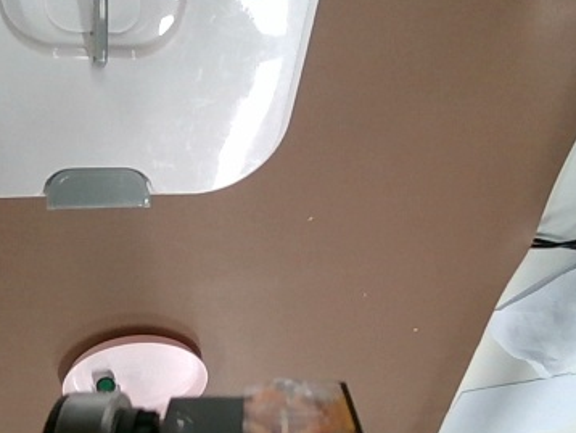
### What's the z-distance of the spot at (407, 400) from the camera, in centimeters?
101.0 centimeters

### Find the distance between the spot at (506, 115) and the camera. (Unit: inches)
25.2 inches

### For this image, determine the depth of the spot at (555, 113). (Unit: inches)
25.8 inches

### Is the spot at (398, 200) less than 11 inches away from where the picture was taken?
nope

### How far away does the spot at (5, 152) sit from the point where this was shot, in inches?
14.0 inches

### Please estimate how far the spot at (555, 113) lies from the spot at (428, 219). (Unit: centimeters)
16.8 centimeters

